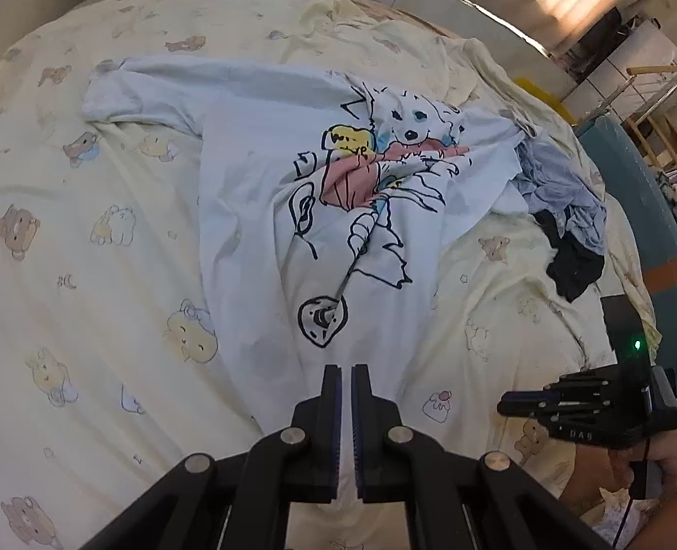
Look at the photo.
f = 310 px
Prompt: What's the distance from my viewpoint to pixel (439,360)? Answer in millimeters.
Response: 277 millimeters from the camera.

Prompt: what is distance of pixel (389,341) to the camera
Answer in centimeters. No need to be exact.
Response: Around 26 centimeters.

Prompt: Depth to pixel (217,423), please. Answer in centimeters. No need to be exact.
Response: About 20 centimeters from the camera.

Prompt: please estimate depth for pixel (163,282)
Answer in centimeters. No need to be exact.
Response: The camera is 23 centimeters from pixel (163,282).

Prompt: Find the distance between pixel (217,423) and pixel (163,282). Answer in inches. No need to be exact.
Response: About 5 inches apart.

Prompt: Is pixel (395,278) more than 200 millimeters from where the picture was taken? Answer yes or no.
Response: Yes

